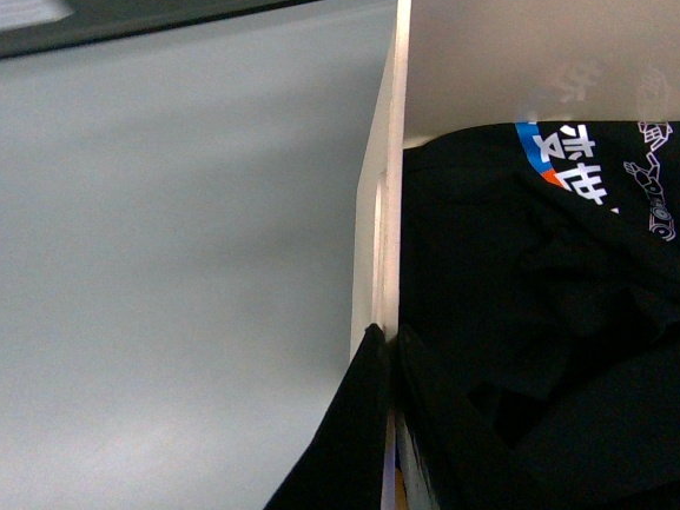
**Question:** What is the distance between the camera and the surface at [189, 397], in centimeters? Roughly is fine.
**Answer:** 35 cm

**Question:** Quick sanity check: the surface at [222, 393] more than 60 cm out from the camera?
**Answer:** no

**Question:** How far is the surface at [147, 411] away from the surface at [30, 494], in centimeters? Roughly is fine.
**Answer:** 10 cm

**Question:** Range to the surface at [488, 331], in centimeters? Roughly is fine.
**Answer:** 27 cm

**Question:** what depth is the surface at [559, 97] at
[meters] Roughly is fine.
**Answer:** 0.27 m

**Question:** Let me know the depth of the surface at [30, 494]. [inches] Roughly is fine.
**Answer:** 13 in

